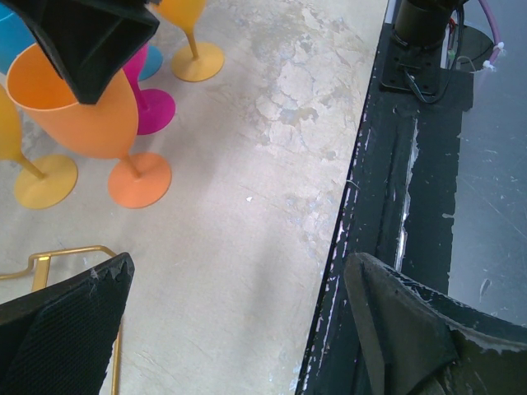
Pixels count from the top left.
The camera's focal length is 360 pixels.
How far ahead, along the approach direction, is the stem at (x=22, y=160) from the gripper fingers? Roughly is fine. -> 20 cm
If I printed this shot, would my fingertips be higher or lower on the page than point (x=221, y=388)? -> higher
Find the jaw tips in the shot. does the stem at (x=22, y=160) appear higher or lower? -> higher
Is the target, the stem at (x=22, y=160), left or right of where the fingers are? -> left
